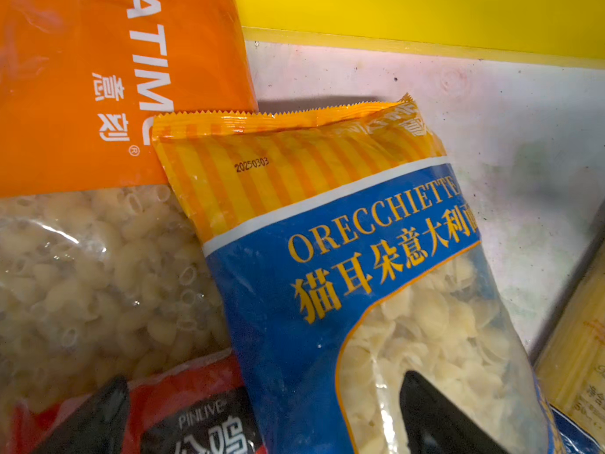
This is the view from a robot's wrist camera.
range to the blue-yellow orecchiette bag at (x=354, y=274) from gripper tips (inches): 2.2
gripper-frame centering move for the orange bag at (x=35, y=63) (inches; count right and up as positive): (-3.5, 3.4)
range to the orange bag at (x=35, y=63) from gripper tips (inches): 5.6
